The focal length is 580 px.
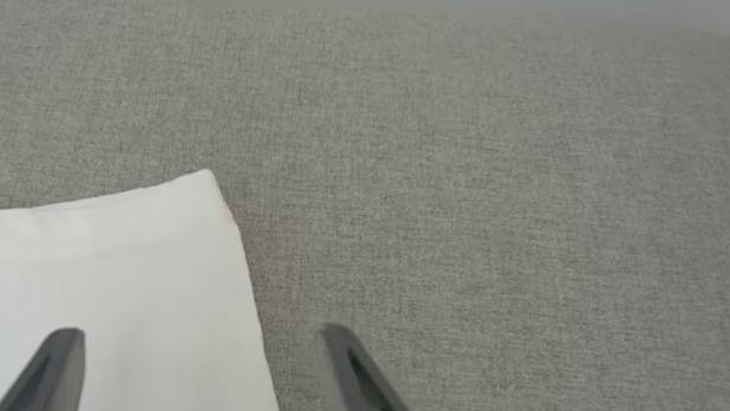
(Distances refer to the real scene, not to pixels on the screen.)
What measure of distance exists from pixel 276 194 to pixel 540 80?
0.394ft

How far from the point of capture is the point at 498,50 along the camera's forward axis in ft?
0.86

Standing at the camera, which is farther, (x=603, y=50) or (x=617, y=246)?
(x=603, y=50)

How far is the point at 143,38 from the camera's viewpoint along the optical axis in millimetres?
225

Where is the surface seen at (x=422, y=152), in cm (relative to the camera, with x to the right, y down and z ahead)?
(1.9, -1.8, 21.9)

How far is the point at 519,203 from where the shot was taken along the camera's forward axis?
0.709 feet

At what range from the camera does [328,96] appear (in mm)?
226

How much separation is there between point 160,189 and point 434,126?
0.332ft

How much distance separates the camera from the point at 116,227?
0.17m

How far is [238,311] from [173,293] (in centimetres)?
2.0

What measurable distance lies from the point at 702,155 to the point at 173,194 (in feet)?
0.65

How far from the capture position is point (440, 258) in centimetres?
19.5

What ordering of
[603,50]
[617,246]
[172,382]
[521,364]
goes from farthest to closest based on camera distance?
[603,50]
[617,246]
[521,364]
[172,382]

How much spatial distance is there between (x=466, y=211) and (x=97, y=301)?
0.406ft

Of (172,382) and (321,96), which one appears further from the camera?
(321,96)

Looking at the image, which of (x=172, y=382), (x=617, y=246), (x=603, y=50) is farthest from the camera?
(x=603, y=50)

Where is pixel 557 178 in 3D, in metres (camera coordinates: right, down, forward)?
(0.065, -0.008, 0.227)

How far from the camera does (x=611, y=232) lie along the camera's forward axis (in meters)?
0.22

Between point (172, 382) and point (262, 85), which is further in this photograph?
point (262, 85)

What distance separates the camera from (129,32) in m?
0.23

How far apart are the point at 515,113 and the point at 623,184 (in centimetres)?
4.5

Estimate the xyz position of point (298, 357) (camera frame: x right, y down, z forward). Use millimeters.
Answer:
(-18, 43, 164)

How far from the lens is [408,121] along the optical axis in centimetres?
22.7
